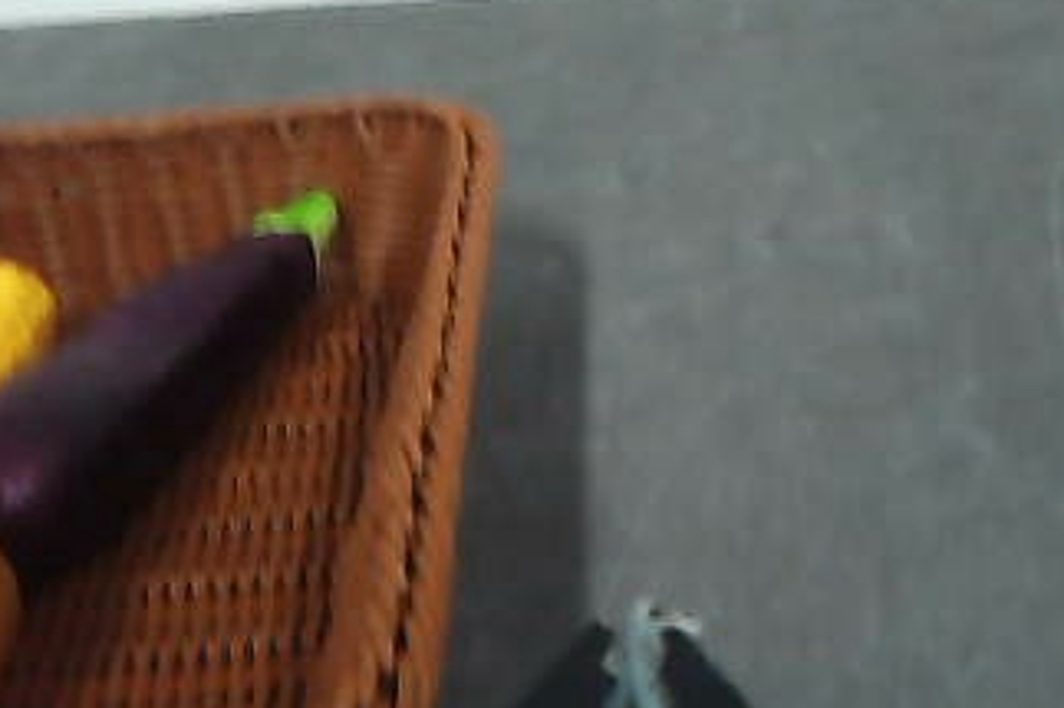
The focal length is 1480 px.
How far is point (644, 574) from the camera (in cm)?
35.9
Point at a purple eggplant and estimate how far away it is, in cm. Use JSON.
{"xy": [84, 429], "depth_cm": 33.6}
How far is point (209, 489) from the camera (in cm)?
37.9
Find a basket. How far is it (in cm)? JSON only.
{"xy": [215, 693], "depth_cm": 31.6}
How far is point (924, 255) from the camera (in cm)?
48.2
